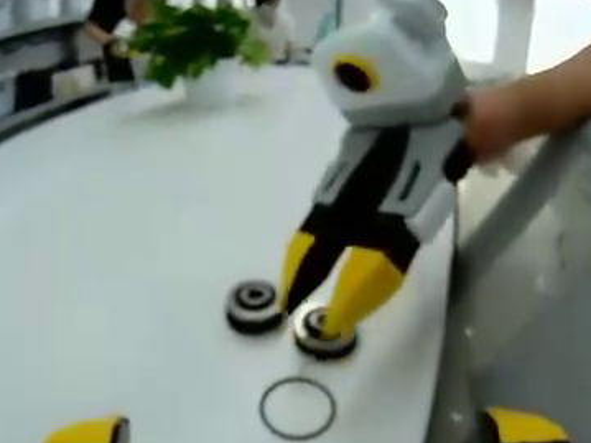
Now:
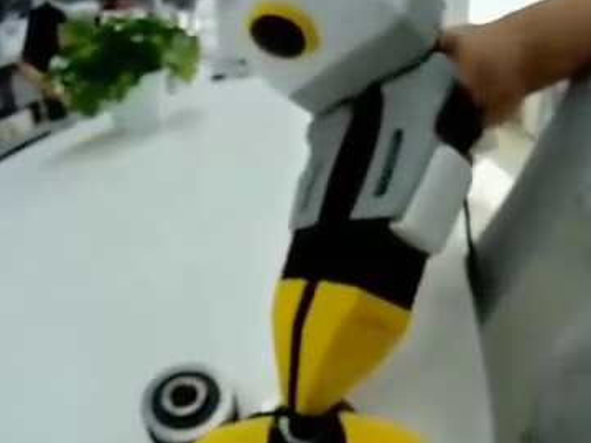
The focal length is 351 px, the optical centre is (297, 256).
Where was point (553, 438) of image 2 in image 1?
[485, 377]
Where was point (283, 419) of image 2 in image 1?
[314, 315]
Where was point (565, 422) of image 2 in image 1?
[495, 368]
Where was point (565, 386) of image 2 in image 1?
[500, 345]
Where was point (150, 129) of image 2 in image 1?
[219, 105]
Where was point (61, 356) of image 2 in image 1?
[157, 271]
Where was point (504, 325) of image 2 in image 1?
[471, 302]
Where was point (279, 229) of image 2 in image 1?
hidden
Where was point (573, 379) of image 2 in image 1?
[506, 341]
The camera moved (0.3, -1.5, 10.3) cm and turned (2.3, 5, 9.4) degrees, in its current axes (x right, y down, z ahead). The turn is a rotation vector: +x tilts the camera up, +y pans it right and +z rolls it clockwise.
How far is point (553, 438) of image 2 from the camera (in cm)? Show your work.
Same point in image 1: (485, 377)
Lens distortion: too large to triangulate
Estimated depth ≈ 11.8 cm
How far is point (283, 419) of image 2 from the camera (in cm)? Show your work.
Same point in image 1: (314, 315)
Lens distortion: too large to triangulate
Estimated depth ≈ 12.4 cm
